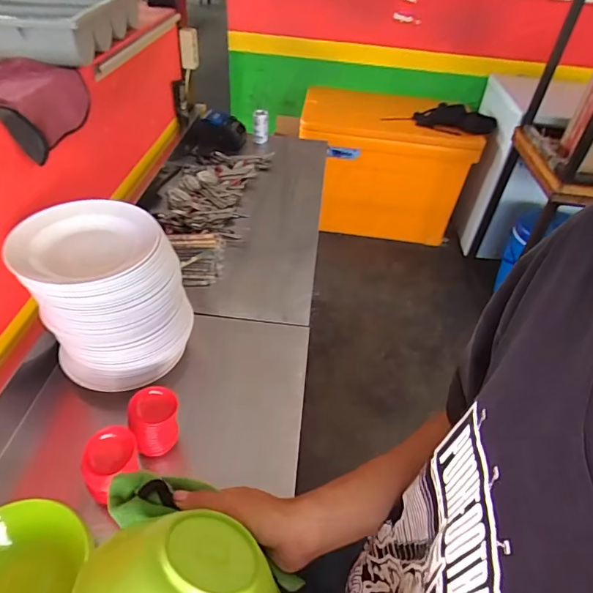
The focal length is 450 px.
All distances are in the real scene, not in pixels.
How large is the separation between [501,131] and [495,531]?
2.755m

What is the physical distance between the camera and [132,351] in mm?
736

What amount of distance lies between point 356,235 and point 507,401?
2666 millimetres

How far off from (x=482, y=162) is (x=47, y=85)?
235.9cm

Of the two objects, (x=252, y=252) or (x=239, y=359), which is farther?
(x=252, y=252)

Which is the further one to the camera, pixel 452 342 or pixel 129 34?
pixel 452 342

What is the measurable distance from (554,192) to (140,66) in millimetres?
1616

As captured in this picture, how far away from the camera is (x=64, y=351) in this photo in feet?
2.462

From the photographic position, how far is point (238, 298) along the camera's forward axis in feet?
3.607

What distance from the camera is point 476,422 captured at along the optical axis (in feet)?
1.017

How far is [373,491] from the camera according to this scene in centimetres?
42.7

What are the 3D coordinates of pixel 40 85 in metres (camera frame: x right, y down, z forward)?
(-0.466, -0.385, 0.814)

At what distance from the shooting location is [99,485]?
0.614 meters

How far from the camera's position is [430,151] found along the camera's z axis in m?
2.495

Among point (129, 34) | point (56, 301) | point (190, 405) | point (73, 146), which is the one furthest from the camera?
point (73, 146)

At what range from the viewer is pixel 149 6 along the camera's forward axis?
4.298ft

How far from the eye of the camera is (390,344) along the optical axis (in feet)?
7.183

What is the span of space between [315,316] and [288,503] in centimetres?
178.7

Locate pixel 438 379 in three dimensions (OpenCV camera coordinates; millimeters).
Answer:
(613, 358, 1926)

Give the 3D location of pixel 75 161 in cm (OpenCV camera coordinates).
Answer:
(-66.5, -40.7, 134.8)

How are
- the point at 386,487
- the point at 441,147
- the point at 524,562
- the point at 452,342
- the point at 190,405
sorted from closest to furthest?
the point at 524,562
the point at 386,487
the point at 190,405
the point at 452,342
the point at 441,147

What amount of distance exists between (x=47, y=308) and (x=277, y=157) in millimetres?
1130

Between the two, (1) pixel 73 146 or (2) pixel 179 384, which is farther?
(1) pixel 73 146
